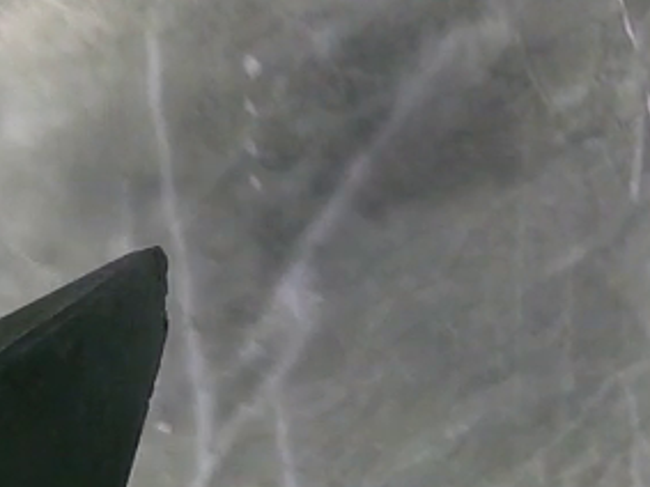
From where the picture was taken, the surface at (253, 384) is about 24.5 cm away.
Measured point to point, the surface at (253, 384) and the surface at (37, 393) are 13.6 cm apart.
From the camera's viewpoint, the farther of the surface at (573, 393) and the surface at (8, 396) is the surface at (573, 393).
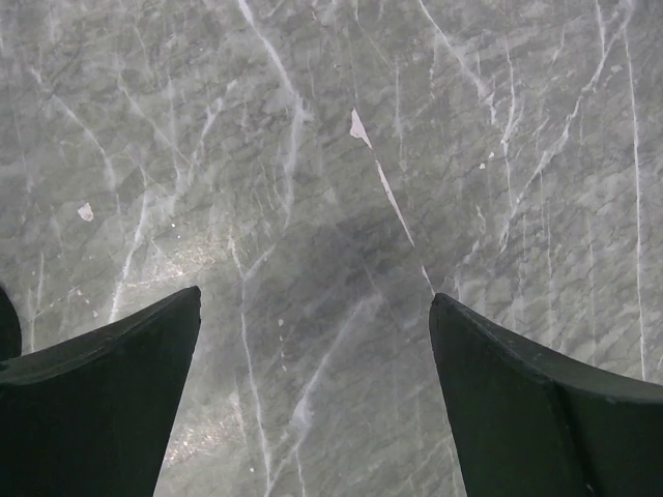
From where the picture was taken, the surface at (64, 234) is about 24.1 cm away.
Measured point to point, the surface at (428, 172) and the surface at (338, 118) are 7.1 cm apart.
